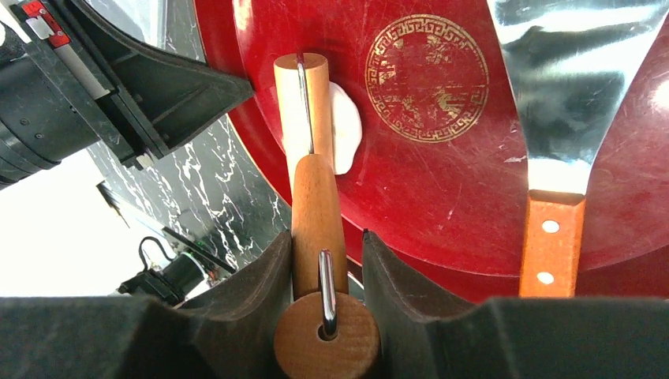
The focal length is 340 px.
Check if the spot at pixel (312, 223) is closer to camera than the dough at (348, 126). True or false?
true

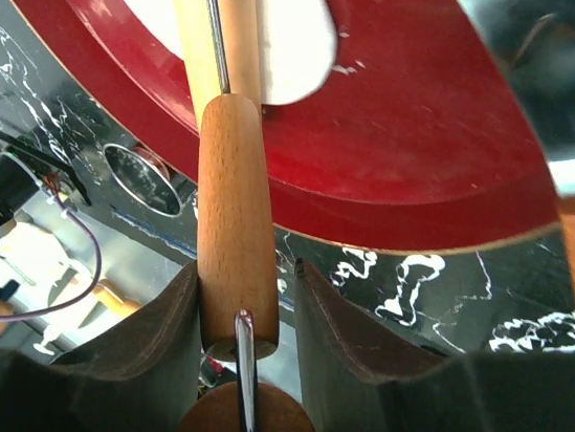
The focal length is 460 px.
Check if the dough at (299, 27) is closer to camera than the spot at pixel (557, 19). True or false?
false

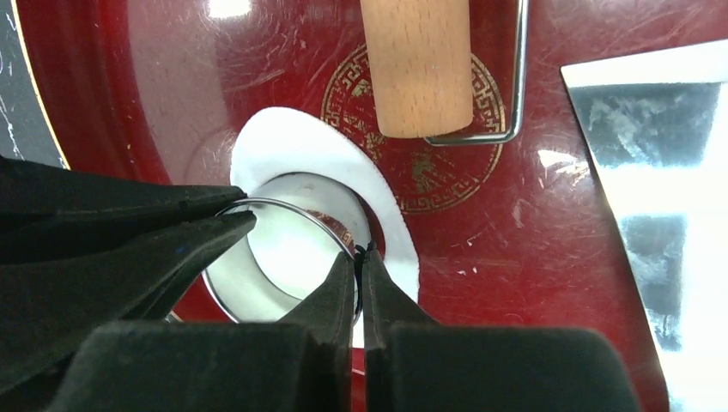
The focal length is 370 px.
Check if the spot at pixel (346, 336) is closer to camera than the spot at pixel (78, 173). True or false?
true

